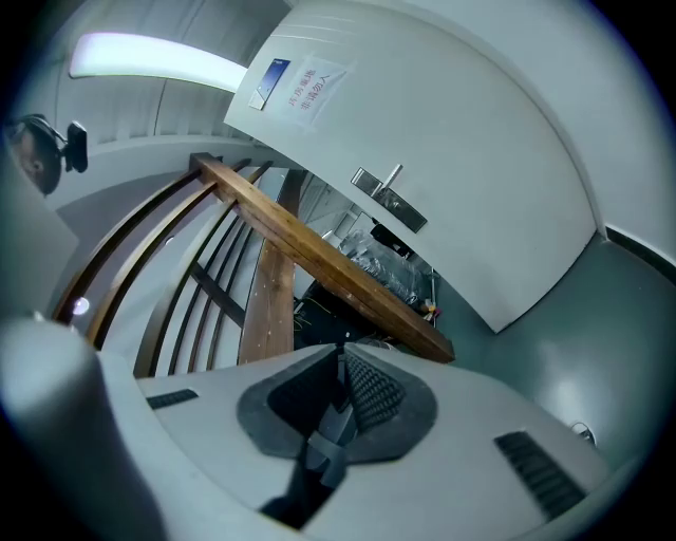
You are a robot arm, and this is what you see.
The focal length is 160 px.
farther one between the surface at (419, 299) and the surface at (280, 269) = the surface at (419, 299)
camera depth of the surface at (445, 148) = 44.7 cm
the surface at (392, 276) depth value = 137.8 cm
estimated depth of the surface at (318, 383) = 8.0 cm
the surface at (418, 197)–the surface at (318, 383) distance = 67.6 cm
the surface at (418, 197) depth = 56.2 cm
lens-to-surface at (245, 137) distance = 133.0 cm
